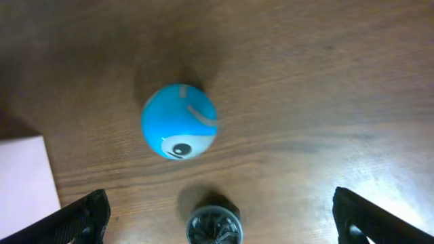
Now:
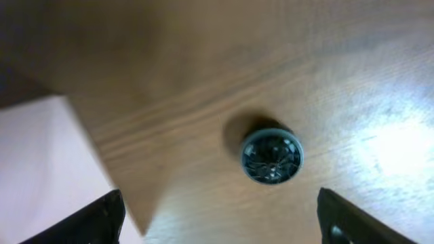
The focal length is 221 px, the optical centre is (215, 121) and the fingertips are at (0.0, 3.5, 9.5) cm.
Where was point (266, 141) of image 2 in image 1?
[211, 216]
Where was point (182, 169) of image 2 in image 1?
[135, 225]
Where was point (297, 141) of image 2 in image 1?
[237, 221]
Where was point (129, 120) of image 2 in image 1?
[96, 170]
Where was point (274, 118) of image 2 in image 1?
[225, 195]
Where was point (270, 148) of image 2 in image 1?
[213, 223]
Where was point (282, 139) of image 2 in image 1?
[225, 217]
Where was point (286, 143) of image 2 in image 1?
[228, 221]
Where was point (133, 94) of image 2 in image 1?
[105, 148]
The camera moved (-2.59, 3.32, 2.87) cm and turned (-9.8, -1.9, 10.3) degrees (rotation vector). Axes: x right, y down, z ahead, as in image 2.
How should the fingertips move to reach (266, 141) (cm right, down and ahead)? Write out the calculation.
In image 1: (211, 216)
Lens distortion: small
Without the rotation = (211, 216) rotated by (9.8, 1.9, -10.3) degrees = (231, 173)
Disparity in x = 231 − 266 = -35 px
Pixels from centre = 231 − 215 = 16 px
Depth = (focal length × move right − pixels from centre × move ahead) ÷ disparity = (221 × (-2.59) − 16 × 2.87) ÷ (-35) = (-572.39 − 45.92) ÷ (-35) = -618.31 ÷ (-35) = 17.7 cm
Right of the camera = (x − centre x) × depth ÷ focal length = (266 − 215) × 17.7 ÷ 221 = 4.1 cm
Down from the camera = (y − centre y) × depth ÷ focal length = (141 − 121) × 17.7 ÷ 221 = 1.6 cm
Offset = (right, down, depth) − fingertips = (4.1, 1.6, 17.7) − (0.0, 3.5, 9.5) = (4.1, -1.9, 8.2) cm
If I closed now, would that point be between the fingertips? no
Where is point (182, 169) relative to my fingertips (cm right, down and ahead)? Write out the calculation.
In image 1: (135, 225)
Lens distortion: small, but the shift is too small to rely on once the turn is undone
Estimated depth ≈ 22.2 cm
Right of the camera = (x − centre x) × depth ÷ focal length = (182 − 215) × 22.2 ÷ 221 = -3.3 cm
Down from the camera = (y − centre y) × depth ÷ focal length = (169 − 121) × 22.2 ÷ 221 = 4.8 cm
Offset = (right, down, depth) − fingertips = (-3.3, 4.8, 22.2) − (0.0, 3.5, 9.5) = (-3.3, 1.3, 12.7) cm
If I closed now, would that point be between the fingertips? no
